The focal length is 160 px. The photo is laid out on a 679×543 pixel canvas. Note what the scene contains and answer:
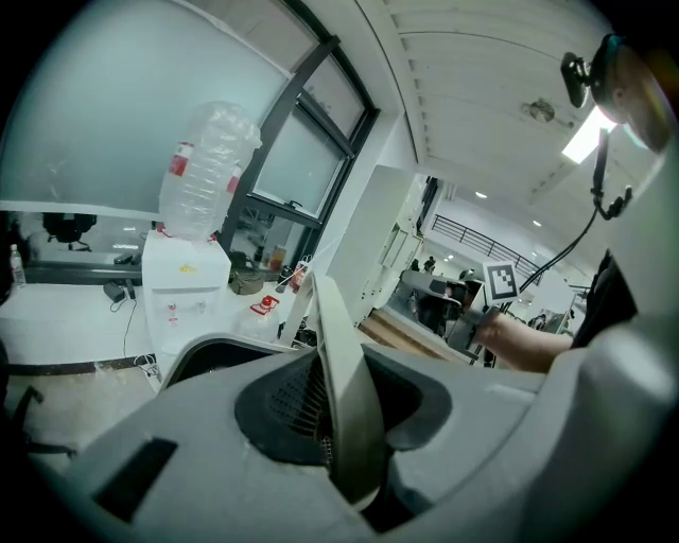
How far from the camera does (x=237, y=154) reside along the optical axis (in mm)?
390

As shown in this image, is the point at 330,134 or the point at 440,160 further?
the point at 440,160

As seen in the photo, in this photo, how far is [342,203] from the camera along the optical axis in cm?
156.4

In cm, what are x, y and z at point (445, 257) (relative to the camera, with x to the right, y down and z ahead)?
(503.5, -54.3, 678.6)

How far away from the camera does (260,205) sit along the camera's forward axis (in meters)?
1.048

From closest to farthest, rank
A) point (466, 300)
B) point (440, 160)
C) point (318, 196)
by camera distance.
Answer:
1. point (466, 300)
2. point (318, 196)
3. point (440, 160)

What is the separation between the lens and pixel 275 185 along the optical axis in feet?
3.609

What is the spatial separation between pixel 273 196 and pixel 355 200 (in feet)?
2.519

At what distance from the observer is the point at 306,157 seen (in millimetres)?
1168

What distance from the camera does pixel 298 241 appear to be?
1.780 meters

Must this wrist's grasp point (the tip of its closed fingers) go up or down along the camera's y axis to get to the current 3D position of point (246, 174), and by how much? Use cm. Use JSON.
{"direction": "up", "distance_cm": 65.1}

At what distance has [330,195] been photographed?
5.105 feet

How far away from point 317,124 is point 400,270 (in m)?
1.520

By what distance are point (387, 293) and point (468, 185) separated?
84.36 inches

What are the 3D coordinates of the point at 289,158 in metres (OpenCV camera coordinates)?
(-0.385, -0.853, 1.067)

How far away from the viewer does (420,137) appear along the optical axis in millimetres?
1691

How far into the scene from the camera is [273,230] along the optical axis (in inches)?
59.95

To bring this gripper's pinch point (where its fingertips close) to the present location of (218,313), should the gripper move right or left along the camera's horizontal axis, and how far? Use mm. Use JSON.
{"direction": "left", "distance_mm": 520}

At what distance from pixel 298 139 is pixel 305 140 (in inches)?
2.57

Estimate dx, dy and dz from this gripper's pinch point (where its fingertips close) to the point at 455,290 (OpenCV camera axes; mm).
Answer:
(173, -20, 106)

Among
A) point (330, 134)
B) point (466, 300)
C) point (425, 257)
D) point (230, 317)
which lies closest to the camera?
point (466, 300)

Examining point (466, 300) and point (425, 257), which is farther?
point (425, 257)

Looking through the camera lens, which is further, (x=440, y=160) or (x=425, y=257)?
(x=425, y=257)

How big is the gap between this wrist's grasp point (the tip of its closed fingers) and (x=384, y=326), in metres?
2.385

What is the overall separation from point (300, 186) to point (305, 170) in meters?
0.142

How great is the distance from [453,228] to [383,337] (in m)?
7.196

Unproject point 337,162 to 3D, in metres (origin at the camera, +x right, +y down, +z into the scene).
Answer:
(-0.010, -1.081, 1.459)
